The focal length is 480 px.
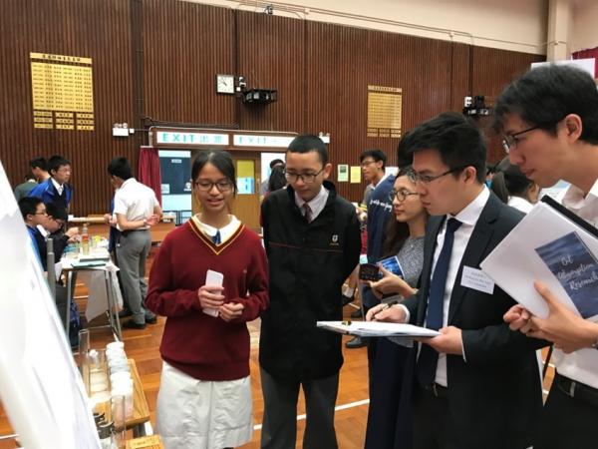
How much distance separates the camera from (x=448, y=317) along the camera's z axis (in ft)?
4.60

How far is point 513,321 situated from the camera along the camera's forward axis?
1.14 meters

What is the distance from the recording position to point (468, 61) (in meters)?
12.5

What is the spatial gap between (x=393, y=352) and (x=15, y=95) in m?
8.80

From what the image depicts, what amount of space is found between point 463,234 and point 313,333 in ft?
2.99

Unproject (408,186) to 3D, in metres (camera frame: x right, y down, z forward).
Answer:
(0.49, -0.17, 2.12)

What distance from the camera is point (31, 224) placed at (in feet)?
13.7

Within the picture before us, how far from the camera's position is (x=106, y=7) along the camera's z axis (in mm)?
8875

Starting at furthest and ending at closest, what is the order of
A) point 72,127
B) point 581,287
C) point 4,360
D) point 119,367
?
point 72,127
point 119,367
point 581,287
point 4,360

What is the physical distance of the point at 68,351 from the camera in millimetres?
581

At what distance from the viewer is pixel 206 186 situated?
1.91 metres

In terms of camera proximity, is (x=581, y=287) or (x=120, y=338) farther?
(x=120, y=338)

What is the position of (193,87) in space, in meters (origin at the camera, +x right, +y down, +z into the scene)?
(-2.14, -2.78, 9.71)

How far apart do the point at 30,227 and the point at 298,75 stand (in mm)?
7730

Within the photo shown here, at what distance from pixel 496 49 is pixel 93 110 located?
10.2 metres

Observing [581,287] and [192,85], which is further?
[192,85]

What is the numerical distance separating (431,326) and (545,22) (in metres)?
14.6

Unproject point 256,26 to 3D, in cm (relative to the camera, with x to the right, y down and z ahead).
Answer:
(-90, -419, 1012)

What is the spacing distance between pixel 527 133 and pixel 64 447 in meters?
1.16

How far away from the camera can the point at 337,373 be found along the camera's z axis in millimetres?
2195

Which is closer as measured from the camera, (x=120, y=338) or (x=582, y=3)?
(x=120, y=338)

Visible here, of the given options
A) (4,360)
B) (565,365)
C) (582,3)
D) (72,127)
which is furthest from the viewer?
(582,3)

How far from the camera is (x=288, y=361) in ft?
6.82
